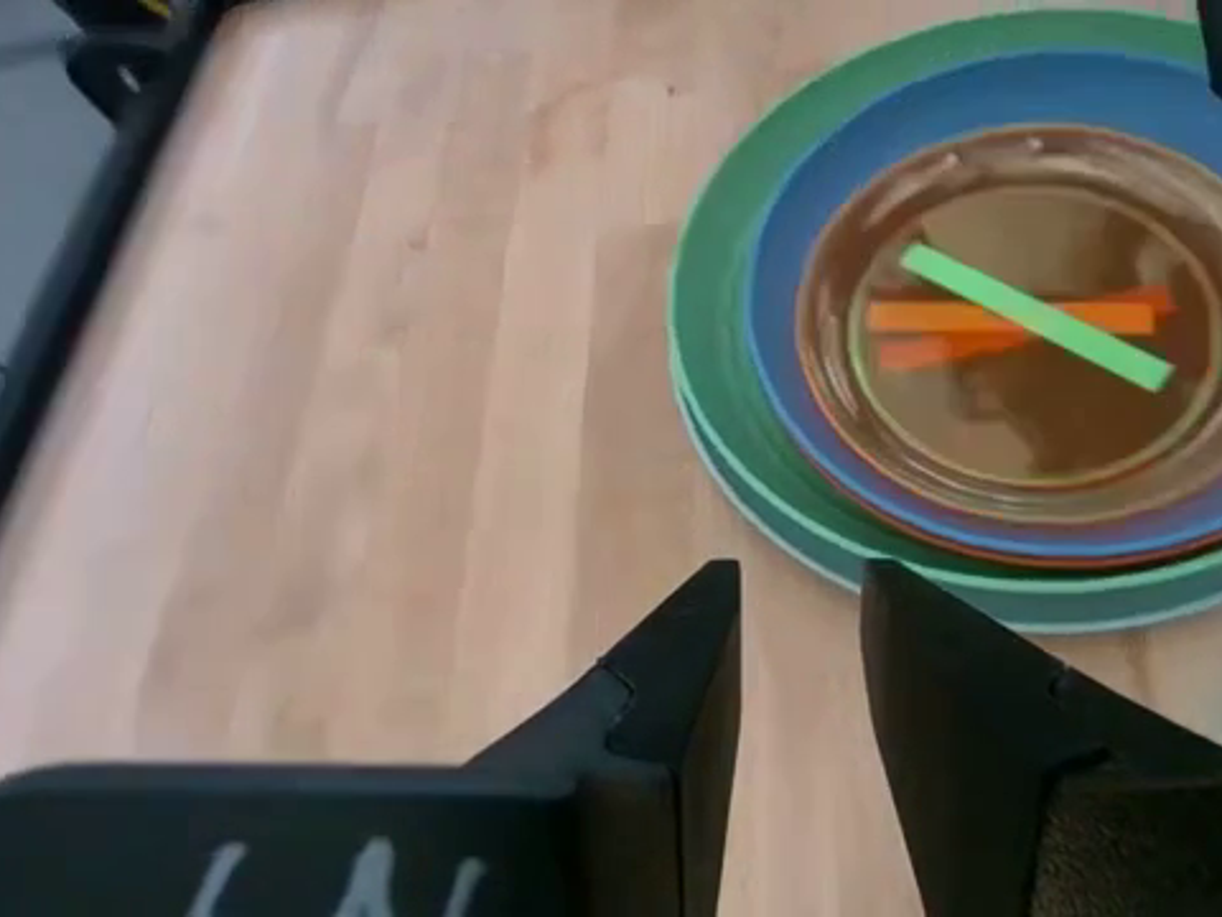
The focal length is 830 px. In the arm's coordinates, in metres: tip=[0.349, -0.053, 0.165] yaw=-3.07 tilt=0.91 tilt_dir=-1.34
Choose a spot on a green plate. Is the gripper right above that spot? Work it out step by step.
Green plate: pixel (714, 378)
Spot straight below the gripper: (870, 798)
Gap right in the image ≈ -0.040 m
Gap up in the image ≈ 0.137 m
Image right, in the arm's axes = (cos(yaw), sin(yaw)) = (cos(-3.07), sin(-3.07)) = (-0.997, -0.072)
Image up, in the arm's axes = (-sin(yaw), cos(yaw)) = (0.072, -0.997)
Move = gap right × image right + gap up × image up = -0.040 × (-0.997, -0.072) + 0.137 × (0.072, -0.997) = (0.050, -0.134) m
Target = tip + move = (0.349, -0.053) + (0.050, -0.134) = (0.399, -0.187) m
Distance to move = √(0.050² + (-0.134)²) = 0.143 m
Lined up (within 0.02 m)? 0.143 ≥ 0.02, so no
